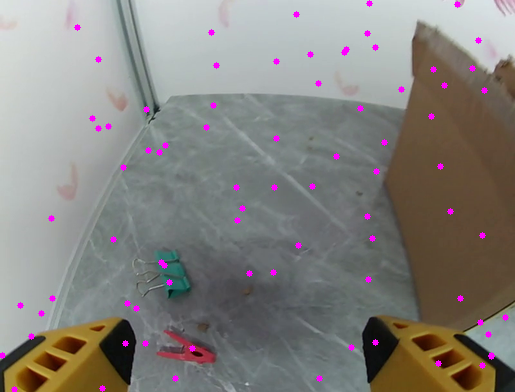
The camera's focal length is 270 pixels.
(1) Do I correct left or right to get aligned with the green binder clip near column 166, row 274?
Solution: Left
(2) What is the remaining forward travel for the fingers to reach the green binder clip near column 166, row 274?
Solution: 137 mm
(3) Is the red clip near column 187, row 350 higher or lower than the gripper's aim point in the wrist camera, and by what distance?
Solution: Down 133 mm
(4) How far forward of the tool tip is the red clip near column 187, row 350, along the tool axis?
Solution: 69 mm
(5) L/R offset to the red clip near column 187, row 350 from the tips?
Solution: Left 60 mm
